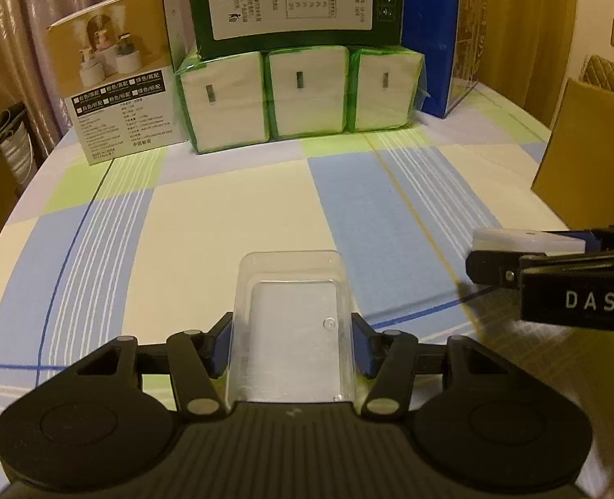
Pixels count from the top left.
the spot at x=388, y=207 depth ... 236mm
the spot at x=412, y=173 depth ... 268mm
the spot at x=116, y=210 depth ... 238mm
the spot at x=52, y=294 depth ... 177mm
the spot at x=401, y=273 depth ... 194mm
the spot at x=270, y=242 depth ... 213mm
